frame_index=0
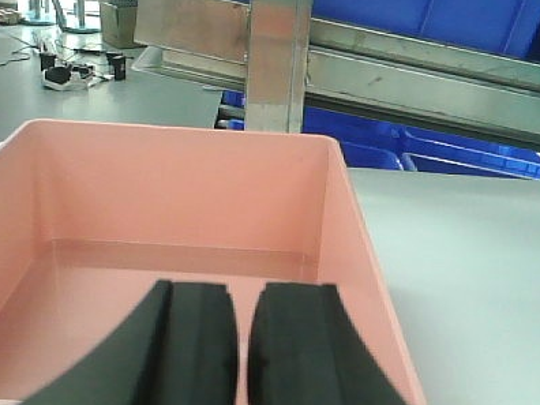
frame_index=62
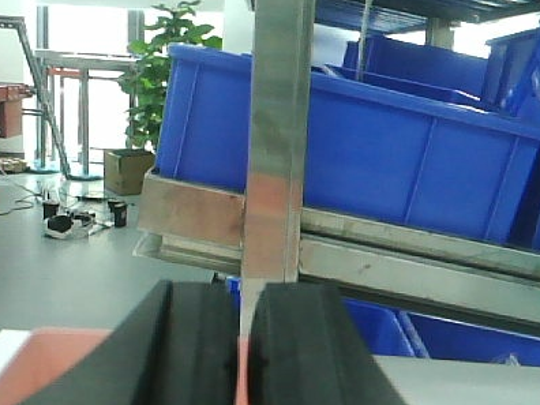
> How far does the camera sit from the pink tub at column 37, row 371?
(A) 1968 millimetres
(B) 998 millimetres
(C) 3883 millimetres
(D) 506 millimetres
(D) 506 millimetres
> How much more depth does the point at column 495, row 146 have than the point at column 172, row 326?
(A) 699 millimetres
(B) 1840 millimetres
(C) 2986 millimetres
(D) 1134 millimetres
(A) 699 millimetres
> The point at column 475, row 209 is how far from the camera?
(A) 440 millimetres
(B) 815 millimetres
(B) 815 millimetres
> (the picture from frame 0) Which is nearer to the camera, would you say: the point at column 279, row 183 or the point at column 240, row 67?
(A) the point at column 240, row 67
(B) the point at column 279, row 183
(B) the point at column 279, row 183
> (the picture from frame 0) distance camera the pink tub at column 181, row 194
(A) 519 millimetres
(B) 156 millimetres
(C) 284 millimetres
(A) 519 millimetres
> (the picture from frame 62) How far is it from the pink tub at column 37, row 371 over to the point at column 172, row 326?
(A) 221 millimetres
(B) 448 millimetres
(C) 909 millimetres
(B) 448 millimetres
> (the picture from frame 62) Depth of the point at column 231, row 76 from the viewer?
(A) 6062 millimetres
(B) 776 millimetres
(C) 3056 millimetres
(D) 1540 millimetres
(B) 776 millimetres
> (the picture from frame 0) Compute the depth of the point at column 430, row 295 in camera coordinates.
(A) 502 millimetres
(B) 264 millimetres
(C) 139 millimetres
(A) 502 millimetres
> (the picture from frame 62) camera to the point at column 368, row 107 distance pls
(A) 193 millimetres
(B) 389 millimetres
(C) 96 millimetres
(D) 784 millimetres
(D) 784 millimetres
